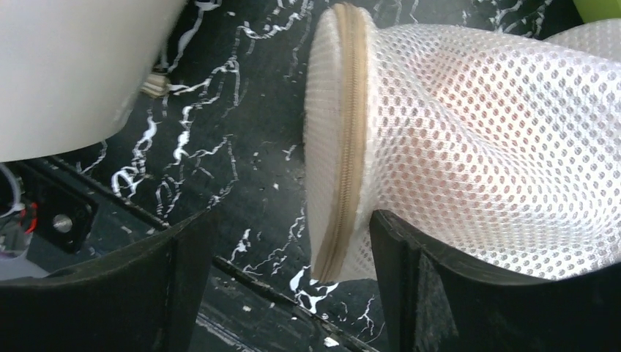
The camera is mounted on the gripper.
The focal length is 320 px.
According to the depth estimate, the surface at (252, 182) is 0.296 m from the camera.
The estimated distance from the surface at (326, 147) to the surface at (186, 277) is 0.082 m.
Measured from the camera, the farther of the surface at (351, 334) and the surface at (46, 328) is the surface at (351, 334).
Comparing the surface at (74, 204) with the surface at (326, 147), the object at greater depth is the surface at (74, 204).
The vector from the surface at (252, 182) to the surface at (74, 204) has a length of 0.195 m.
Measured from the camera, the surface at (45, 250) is 0.351 m away.
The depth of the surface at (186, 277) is 0.107 m.
